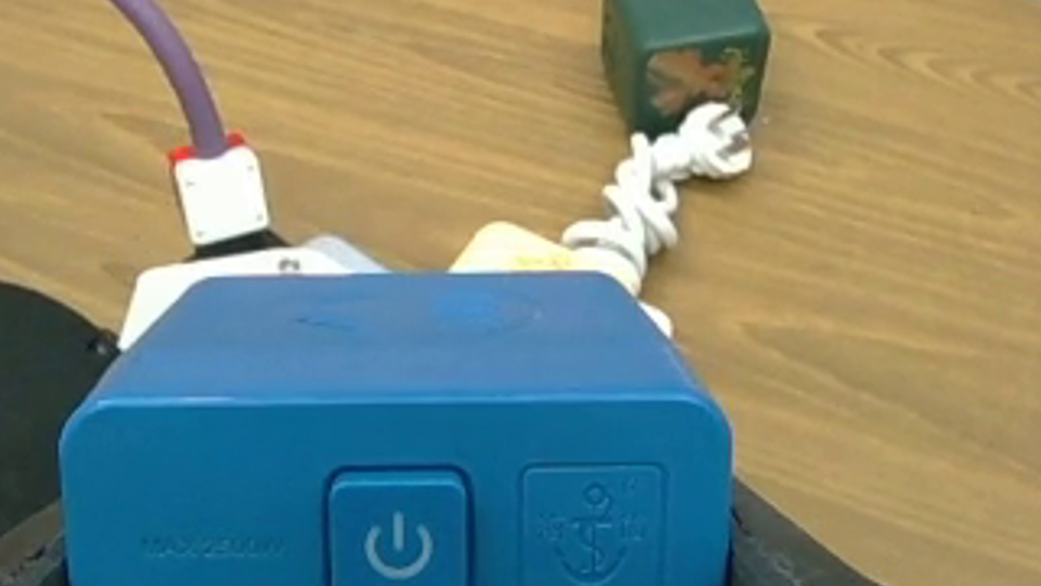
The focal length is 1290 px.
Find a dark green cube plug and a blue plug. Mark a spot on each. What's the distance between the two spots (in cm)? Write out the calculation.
Dark green cube plug: pixel (684, 27), depth ≈ 50.7 cm
Blue plug: pixel (401, 519), depth ≈ 11.1 cm
Difference in the image plane ≈ 16.6 cm
Depth difference = 50.7 − 11.1 = 39.6 cm
Straight-line distance = √(difference in the image plane² + depth difference²) = √(16.6² + 39.6²) = 42.9 cm
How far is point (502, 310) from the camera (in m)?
0.15
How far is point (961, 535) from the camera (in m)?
0.44
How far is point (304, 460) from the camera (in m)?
0.11
